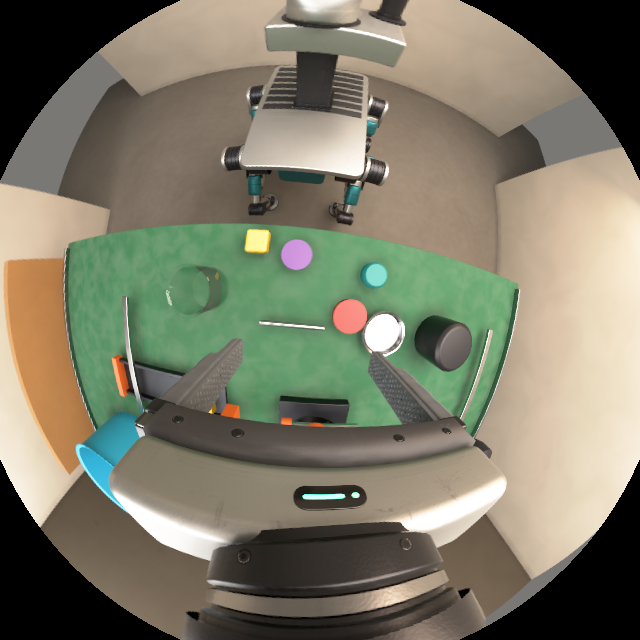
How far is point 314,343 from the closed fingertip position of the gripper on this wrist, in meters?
0.239

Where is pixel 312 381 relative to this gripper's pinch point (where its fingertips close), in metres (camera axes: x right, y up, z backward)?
(-0.004, -0.102, -0.256)

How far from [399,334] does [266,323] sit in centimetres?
28.7

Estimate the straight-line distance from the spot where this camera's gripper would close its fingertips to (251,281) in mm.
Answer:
266

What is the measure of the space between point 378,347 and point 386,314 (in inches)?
3.08

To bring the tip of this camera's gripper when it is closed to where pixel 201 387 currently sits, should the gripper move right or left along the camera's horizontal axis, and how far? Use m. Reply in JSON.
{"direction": "left", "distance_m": 0.055}

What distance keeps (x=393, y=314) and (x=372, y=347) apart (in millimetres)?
87

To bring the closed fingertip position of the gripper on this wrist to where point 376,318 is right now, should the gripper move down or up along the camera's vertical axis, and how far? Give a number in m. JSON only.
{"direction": "up", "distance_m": 0.040}

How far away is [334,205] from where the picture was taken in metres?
0.980

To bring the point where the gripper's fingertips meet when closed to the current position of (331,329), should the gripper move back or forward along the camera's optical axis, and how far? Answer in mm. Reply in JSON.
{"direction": "forward", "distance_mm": 236}

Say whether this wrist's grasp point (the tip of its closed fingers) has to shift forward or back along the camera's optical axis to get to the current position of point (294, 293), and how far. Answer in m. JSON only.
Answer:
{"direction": "forward", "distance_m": 0.216}

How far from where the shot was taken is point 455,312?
0.459 m

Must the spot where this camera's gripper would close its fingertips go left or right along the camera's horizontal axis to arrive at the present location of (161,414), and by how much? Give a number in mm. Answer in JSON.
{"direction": "left", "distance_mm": 47}

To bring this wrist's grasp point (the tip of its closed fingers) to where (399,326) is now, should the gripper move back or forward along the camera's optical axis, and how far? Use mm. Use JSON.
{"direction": "forward", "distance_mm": 236}

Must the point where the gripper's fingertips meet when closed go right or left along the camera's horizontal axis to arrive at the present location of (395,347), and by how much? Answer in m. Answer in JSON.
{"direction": "right", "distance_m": 0.180}

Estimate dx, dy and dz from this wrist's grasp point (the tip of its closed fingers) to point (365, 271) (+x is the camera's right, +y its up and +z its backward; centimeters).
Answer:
(10.2, 13.2, -19.4)

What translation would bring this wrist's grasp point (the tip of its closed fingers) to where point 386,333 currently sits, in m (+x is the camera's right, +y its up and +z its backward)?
(0.160, 0.007, -0.245)

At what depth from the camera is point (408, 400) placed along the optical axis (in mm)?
124

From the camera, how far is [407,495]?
0.131 feet

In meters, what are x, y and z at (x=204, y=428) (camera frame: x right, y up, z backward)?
(-0.040, -0.038, -0.059)
